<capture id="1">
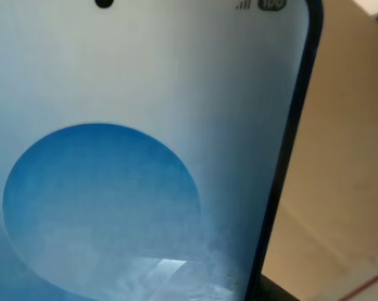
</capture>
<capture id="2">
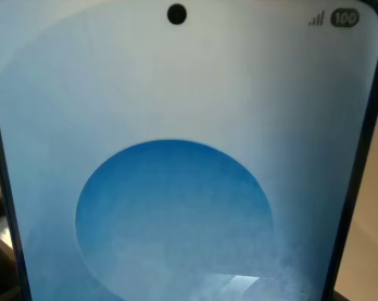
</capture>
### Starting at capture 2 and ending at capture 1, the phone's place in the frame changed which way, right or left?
Left

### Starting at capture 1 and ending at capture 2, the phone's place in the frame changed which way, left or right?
Right

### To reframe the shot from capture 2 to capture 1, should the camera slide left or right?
Right

